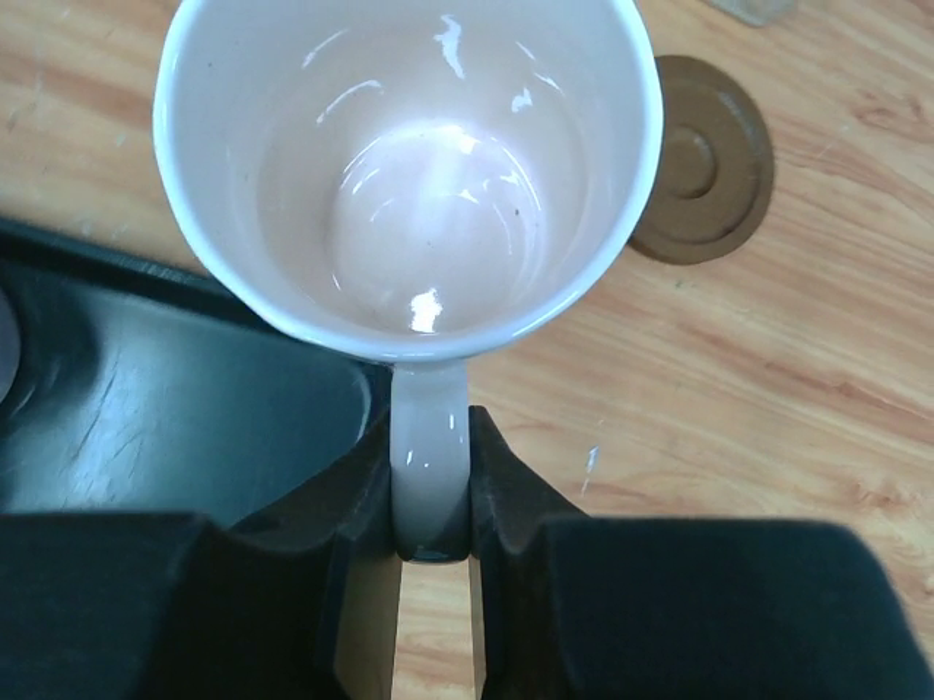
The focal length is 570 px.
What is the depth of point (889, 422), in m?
0.33
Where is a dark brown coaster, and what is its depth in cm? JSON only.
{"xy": [708, 203], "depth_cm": 29.9}
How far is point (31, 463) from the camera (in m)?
0.23
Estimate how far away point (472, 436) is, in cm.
11.7
